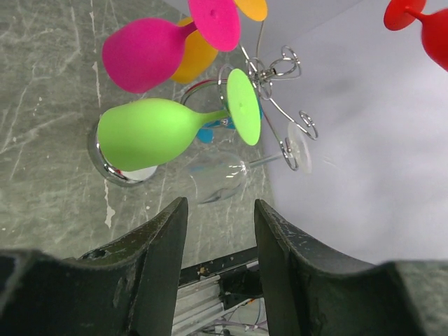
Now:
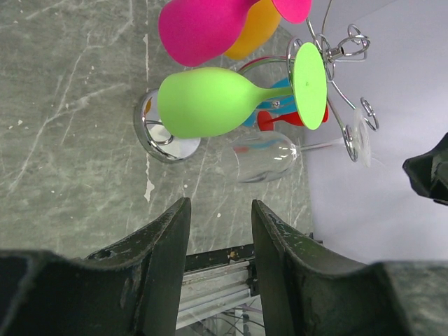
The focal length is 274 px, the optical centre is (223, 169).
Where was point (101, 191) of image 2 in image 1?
[58, 222]
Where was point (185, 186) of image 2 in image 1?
[147, 208]
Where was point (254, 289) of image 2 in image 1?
[227, 302]
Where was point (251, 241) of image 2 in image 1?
[220, 255]
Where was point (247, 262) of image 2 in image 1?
[218, 276]
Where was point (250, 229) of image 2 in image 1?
[218, 242]
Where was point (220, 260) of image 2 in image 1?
[190, 278]
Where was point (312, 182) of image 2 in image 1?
[275, 190]
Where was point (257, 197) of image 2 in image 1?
[222, 211]
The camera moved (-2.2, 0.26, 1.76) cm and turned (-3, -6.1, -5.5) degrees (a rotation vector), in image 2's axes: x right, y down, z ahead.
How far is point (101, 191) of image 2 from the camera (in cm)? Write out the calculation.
Same point in image 1: (58, 222)
Lens distortion: small
With the camera's turn undone = (58, 222) rotated by (3, 6.1, 5.5) degrees = (93, 191)
Parallax in x = 93 - 101 = -8 px, too small to triangulate
Depth by eye ~ 42.5 cm
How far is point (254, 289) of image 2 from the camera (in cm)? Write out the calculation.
Same point in image 1: (227, 302)
Lens distortion: small
With the camera's turn undone = (227, 302) rotated by (3, 6.1, 5.5) degrees = (244, 286)
Parallax in x = 244 - 254 = -10 px
Pixels from centre = 244 - 223 = 21 px
Depth = (focal length * move right - pixels from centre * move ahead) / parallax = (274 * (-2.2) - 21 * 1.76) / (-10) = (-602.8 - 36.96) / (-10) = -639.76 / (-10) = 64.0 cm
